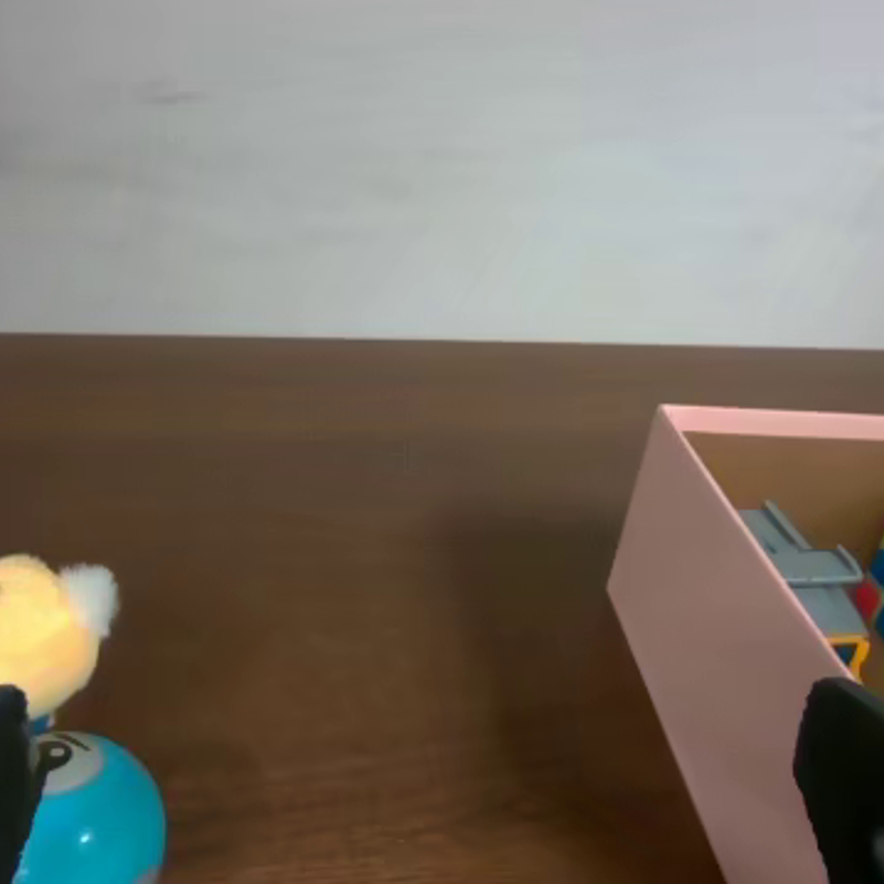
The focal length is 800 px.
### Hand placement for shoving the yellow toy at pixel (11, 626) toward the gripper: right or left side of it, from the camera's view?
left

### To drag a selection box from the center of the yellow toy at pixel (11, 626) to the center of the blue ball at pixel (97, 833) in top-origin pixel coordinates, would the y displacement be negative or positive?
positive

